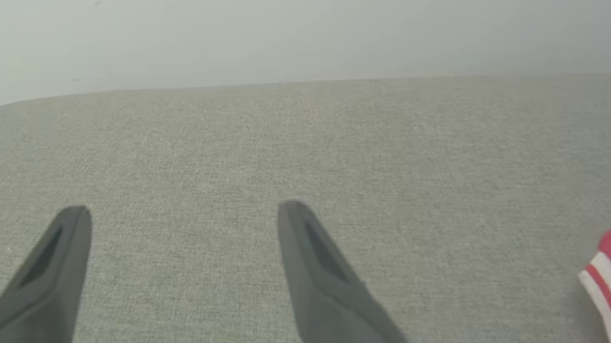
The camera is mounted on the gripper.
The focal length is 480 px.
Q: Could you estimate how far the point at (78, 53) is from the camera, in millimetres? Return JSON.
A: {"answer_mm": 669}
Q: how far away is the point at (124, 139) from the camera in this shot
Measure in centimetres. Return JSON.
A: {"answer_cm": 36.4}
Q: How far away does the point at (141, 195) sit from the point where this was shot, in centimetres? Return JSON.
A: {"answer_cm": 29.5}
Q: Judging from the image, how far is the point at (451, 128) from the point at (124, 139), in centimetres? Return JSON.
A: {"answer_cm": 24.7}
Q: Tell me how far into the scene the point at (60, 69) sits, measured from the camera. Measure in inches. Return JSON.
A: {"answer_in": 27.0}
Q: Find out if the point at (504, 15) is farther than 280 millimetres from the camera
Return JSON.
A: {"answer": true}
